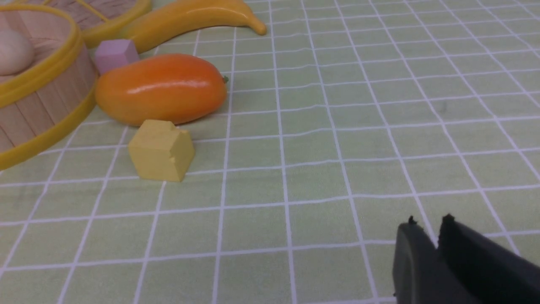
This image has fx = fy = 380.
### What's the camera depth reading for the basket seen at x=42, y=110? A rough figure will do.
333 millimeters

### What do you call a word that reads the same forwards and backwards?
A palindrome

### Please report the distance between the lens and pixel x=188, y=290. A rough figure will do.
240 millimeters

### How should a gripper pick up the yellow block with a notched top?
Grip two opposite sides, then lift straight up.

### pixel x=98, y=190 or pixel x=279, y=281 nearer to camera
pixel x=279, y=281

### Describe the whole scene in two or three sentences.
Several objects sit on a pale tiled surface with light grid lines, mostly gathered toward the upper left. They include a rounded orange item, a curved yellow one, a yellow block, a small purple block and round containers with yellow rims. A dark gripper reaches in at the lower right, and much of the surface is empty.

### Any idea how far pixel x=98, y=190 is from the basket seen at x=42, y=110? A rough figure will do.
94 millimeters

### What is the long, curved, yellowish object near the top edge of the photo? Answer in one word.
Banana

